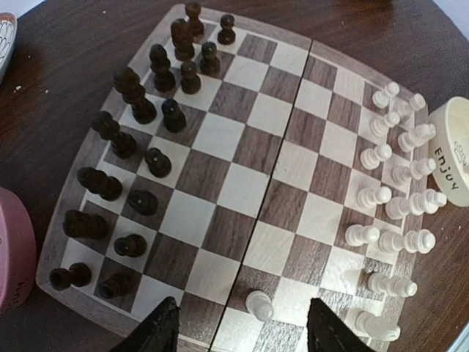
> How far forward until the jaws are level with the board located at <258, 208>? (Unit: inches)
3.1
